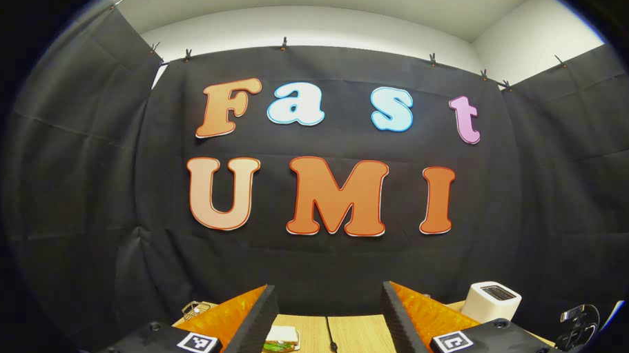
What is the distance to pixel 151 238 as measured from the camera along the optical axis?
0.710 m

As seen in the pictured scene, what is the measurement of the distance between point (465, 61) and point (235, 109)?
6.387 feet

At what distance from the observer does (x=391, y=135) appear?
796 millimetres

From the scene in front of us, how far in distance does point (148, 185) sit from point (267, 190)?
1.785 feet

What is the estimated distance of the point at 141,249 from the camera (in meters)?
0.653

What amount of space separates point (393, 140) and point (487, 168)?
493 mm

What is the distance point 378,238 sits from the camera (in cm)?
76.1

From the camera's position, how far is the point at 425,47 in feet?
4.211

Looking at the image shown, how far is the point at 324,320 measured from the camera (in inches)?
25.72

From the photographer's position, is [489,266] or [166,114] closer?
[489,266]

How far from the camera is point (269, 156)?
0.796m

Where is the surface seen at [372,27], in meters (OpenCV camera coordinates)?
(0.420, -1.302, 1.269)

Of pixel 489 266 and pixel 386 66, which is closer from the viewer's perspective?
pixel 489 266

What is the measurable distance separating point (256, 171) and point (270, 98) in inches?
13.56

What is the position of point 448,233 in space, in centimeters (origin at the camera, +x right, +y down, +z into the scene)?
(53.1, 25.3, 73.4)

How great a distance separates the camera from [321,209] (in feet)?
2.536

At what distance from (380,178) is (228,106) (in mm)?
700

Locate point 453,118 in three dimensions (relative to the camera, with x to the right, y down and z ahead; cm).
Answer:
(61.2, -30.3, 80.7)

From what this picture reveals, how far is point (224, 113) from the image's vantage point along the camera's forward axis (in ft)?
2.763

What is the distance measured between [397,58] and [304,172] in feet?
2.505
